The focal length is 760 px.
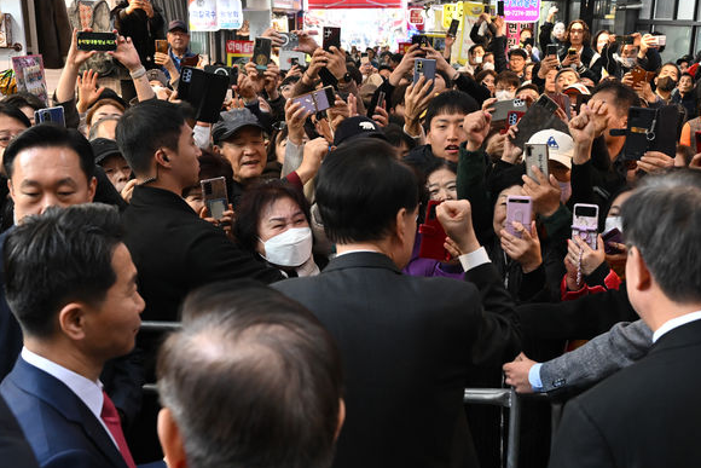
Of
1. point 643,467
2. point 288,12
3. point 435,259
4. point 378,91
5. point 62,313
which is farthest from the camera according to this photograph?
point 288,12

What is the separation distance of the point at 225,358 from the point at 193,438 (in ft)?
0.37

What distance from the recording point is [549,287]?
2885 mm

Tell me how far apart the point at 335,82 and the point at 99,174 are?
2648 mm

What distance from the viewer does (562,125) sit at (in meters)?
3.92

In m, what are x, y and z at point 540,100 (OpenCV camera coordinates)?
(0.97, -0.68, 3.89)

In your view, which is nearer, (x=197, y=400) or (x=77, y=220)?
(x=197, y=400)

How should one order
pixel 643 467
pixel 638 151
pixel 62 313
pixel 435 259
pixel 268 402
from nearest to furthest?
pixel 268 402
pixel 643 467
pixel 62 313
pixel 435 259
pixel 638 151

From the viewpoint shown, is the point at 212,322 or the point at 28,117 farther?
the point at 28,117

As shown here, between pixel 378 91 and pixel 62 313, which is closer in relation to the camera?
pixel 62 313

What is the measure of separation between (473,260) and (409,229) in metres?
0.40

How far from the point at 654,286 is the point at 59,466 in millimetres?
1196

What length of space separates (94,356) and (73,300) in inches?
5.3

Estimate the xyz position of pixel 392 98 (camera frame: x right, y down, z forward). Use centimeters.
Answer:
(35, -114, 643)

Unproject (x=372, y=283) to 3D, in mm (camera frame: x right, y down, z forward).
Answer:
(51, 112, 1732)

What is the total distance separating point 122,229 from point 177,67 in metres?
6.32

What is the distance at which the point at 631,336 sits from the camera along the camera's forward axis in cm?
211

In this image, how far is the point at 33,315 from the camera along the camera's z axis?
1.66 metres

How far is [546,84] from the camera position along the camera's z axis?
7.53 meters

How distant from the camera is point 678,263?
1496mm

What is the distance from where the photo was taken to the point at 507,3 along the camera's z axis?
14.5 meters

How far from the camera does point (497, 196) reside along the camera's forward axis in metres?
3.58

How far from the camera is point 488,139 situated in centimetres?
455
